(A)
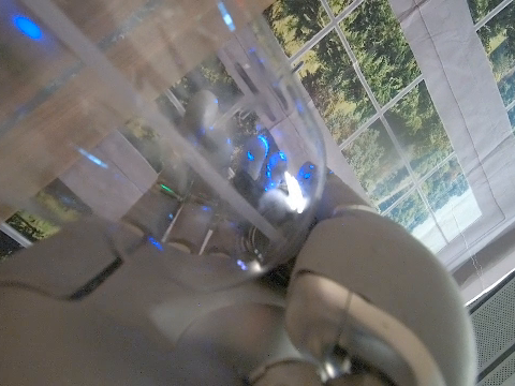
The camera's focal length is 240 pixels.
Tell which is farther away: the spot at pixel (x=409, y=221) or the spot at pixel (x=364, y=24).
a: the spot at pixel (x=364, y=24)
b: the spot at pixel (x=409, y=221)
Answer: b
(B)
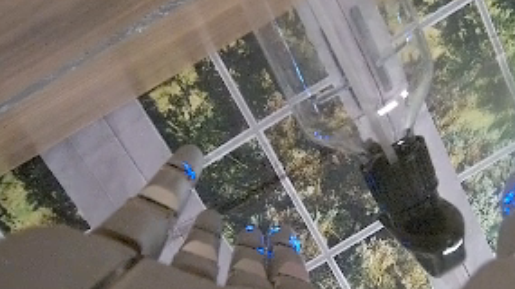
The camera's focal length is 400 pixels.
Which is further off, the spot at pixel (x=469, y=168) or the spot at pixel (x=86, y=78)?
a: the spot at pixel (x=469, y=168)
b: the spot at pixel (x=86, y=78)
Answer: a
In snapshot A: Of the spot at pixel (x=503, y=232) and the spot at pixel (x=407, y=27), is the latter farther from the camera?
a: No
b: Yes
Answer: a
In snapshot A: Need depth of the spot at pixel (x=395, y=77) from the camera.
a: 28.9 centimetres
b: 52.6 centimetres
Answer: b
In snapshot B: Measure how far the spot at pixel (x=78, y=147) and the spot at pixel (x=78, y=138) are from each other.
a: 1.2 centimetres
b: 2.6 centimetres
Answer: a
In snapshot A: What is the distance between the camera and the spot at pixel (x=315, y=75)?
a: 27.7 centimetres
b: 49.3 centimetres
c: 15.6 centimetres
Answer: b
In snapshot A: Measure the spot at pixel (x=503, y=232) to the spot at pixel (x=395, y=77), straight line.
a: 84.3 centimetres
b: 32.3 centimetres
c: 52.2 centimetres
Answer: c
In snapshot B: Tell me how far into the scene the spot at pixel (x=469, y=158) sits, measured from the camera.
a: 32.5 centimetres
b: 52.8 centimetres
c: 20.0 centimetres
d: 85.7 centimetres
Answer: b
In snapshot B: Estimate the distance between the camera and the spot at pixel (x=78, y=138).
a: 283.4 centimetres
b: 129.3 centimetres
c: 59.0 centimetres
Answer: c
